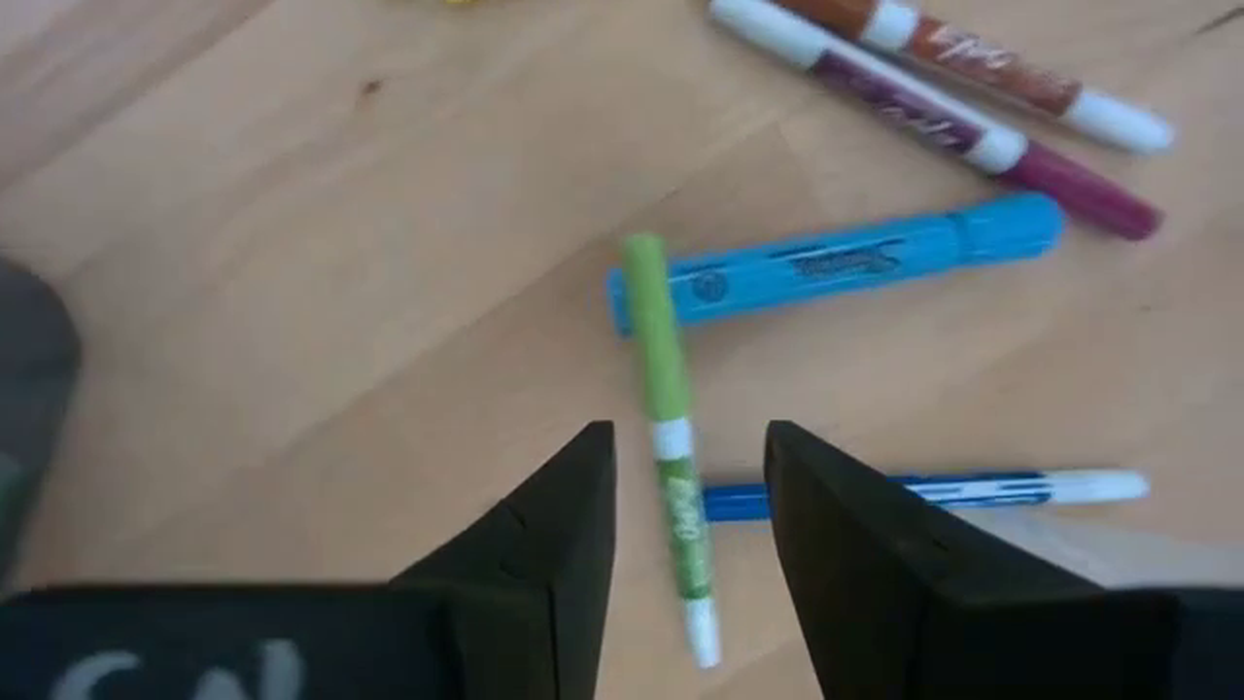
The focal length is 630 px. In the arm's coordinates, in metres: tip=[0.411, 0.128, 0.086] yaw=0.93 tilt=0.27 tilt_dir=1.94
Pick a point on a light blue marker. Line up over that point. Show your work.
Light blue marker: pixel (836, 263)
Spot straight below the gripper: (619, 376)
Gap right in the picture ≈ 0.053 m
Gap up in the picture ≈ 0.032 m
Picture right, in the arm's axes = (cos(yaw), sin(yaw)) = (cos(0.93), sin(0.93)) = (0.598, 0.802)
Picture up, in the arm's axes = (-sin(yaw), cos(yaw)) = (-0.802, 0.598)
Move = gap right × picture right + gap up × picture up = 0.053 × (0.598, 0.802) + 0.032 × (-0.802, 0.598) = (0.006, 0.062) m
Goal = tip + move = (0.411, 0.128) + (0.006, 0.062) = (0.417, 0.190) m
Length of the move = √(0.006² + 0.062²) = 0.062 m
Already lined up (within 0.02 m)? 0.062 ≥ 0.02, so no
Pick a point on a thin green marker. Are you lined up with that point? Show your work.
Thin green marker: pixel (663, 420)
Spot straight below the gripper: (619, 376)
Gap right in the picture ≈ 0.008 m
Gap up in the picture ≈ -0.008 m
Picture right, in the arm's axes = (cos(yaw), sin(yaw)) = (cos(0.93), sin(0.93)) = (0.598, 0.802)
Picture up, in the arm's axes = (-sin(yaw), cos(yaw)) = (-0.802, 0.598)
Move = gap right × picture right + gap up × picture up = 0.008 × (0.598, 0.802) + (-0.008) × (-0.802, 0.598) = (0.011, 0.002) m
Goal = tip + move = (0.411, 0.128) + (0.011, 0.002) = (0.422, 0.130) m
Length of the move = √(0.011² + 0.002²) = 0.011 m
Lined up (within 0.02 m)? 0.011 < 0.02, so yes
